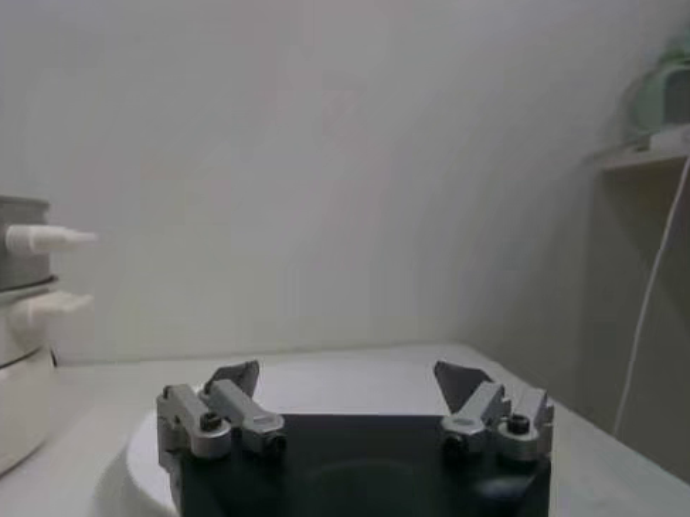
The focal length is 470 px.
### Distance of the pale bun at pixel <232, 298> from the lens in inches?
I can't find the pale bun in this picture.

### What is the true 3D distance from the side handle at pixel <50, 240> to the point at <156, 459> in inches?
Close to 7.6 inches.

